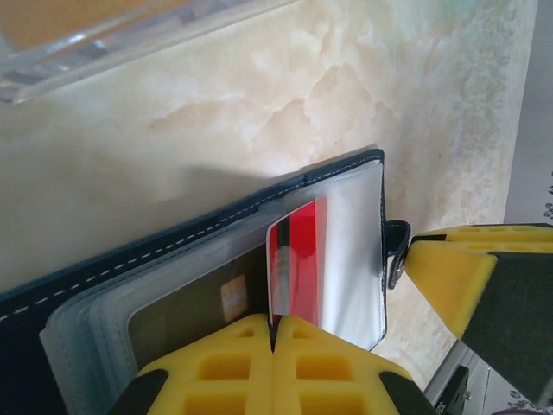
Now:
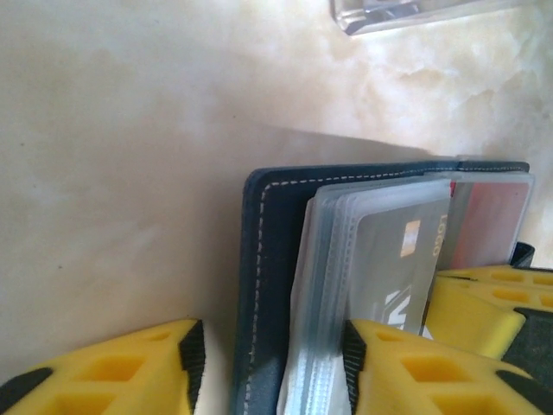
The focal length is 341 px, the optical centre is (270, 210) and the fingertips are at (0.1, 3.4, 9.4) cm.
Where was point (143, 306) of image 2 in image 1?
out of view
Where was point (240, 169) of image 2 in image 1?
out of view
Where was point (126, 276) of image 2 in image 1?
out of view
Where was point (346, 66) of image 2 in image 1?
[38, 141]
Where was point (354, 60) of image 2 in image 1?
[51, 129]
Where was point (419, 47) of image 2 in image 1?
[166, 80]
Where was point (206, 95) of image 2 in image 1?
out of view
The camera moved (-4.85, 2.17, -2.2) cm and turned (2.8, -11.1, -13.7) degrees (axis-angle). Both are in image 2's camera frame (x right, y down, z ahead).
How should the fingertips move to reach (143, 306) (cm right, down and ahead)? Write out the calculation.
Same point in image 1: out of view, so can't triangulate
Estimated depth ≈ 8.2 cm
Right of the camera = (x - centre x) · depth / focal length = (143 - 270) · 8.2 / 341 = -3.1 cm
Down from the camera = (y - centre y) · depth / focal length = (306 - 210) · 8.2 / 341 = 2.3 cm
Offset = (right, down, depth) - fingertips = (-3.1, 2.3, 8.2) - (0.1, 3.4, 9.4) = (-3.2, -1.1, -1.2) cm
Between the fingers? maybe
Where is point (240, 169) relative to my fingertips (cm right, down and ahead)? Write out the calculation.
Same point in image 1: out of view, so can't triangulate
Estimated depth ≈ 8.6 cm
Right of the camera = (x - centre x) · depth / focal length = (240 - 270) · 8.6 / 341 = -0.8 cm
Down from the camera = (y - centre y) · depth / focal length = (169 - 210) · 8.6 / 341 = -1.0 cm
Offset = (right, down, depth) - fingertips = (-0.8, -1.0, 8.6) - (0.1, 3.4, 9.4) = (-0.9, -4.4, -0.8) cm
Between the fingers? no
